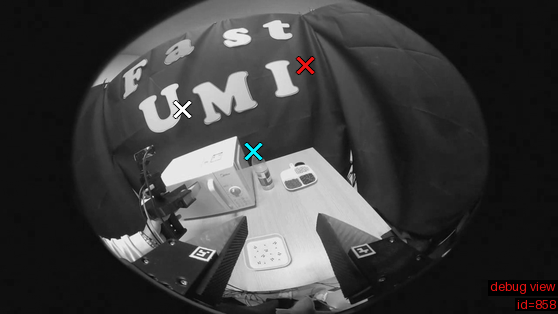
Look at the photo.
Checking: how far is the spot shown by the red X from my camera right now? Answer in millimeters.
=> Approximately 662 millimeters.
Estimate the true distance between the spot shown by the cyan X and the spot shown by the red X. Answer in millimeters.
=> Approximately 686 millimeters.
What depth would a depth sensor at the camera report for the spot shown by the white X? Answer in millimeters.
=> Approximately 612 millimeters.
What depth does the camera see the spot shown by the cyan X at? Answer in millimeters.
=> Approximately 538 millimeters.
